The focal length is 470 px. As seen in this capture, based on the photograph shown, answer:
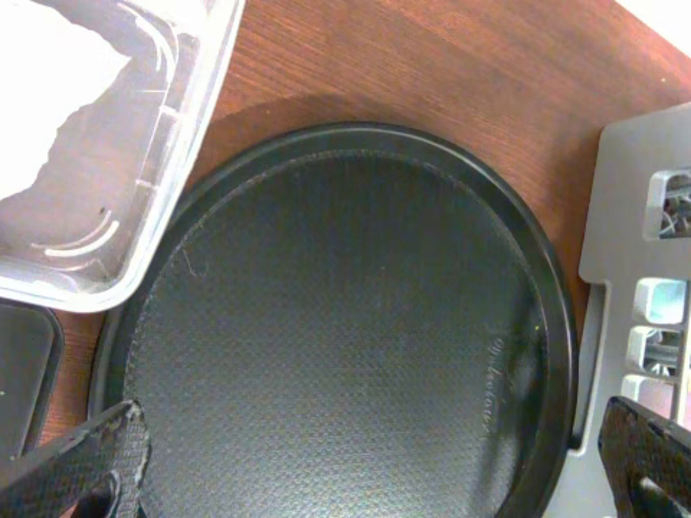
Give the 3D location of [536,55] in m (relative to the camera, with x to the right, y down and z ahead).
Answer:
(0.179, -0.191, 0.425)

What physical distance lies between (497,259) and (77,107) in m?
0.31

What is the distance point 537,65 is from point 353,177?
0.23 m

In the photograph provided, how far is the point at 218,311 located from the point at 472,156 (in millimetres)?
221

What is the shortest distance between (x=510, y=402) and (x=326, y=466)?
0.17 m

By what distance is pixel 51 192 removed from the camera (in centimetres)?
26.1

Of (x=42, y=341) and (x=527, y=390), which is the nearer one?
(x=42, y=341)

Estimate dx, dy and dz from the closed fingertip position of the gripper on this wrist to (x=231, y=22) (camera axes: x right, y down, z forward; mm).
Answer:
(-56, -139, 115)

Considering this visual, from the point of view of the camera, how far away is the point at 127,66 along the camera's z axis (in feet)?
0.92

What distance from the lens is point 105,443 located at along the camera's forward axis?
0.08 m

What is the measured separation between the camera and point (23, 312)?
25.4 cm

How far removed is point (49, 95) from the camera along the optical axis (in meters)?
0.25

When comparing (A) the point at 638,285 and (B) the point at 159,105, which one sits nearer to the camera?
(B) the point at 159,105

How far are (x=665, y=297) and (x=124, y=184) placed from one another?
0.40 metres

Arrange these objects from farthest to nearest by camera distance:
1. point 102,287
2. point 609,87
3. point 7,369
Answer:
point 609,87, point 7,369, point 102,287

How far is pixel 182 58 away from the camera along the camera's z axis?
29.3 centimetres

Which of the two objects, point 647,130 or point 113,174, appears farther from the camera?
point 647,130

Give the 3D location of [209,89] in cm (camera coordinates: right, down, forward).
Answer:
(-5.7, -7.1, 20.0)

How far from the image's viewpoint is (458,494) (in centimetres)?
35.6

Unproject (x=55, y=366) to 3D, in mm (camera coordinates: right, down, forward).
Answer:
(-154, 57, 258)

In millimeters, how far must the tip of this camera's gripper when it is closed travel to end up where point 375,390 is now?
248

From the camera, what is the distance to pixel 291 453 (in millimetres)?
308

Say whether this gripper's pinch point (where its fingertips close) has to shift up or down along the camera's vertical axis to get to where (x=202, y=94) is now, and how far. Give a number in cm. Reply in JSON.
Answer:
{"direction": "up", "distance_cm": 10.3}

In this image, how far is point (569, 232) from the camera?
0.43m

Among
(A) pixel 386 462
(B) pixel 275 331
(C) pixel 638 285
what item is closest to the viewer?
(B) pixel 275 331

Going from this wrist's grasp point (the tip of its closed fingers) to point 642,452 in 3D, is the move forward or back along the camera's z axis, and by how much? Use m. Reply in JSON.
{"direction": "back", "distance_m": 0.017}

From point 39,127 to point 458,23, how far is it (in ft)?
1.04
